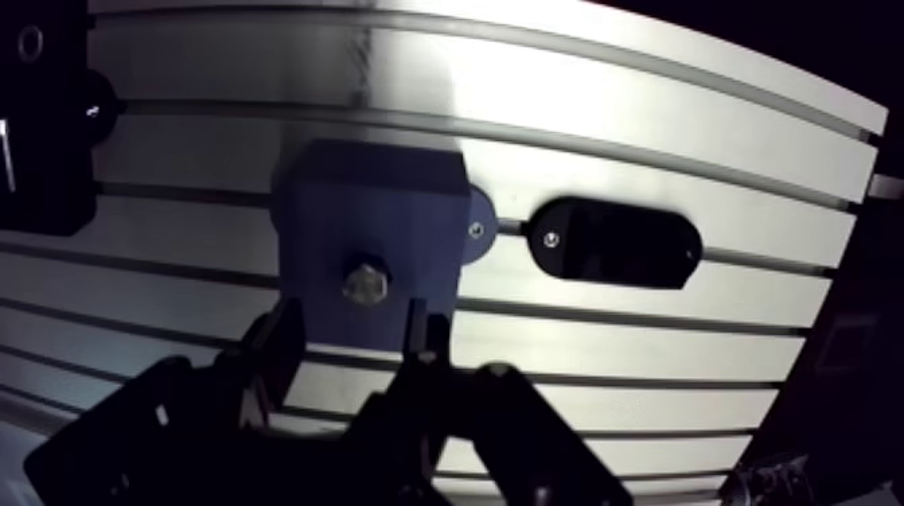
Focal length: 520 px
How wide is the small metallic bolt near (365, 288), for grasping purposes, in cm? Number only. 1.7
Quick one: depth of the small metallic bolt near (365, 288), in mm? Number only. 200
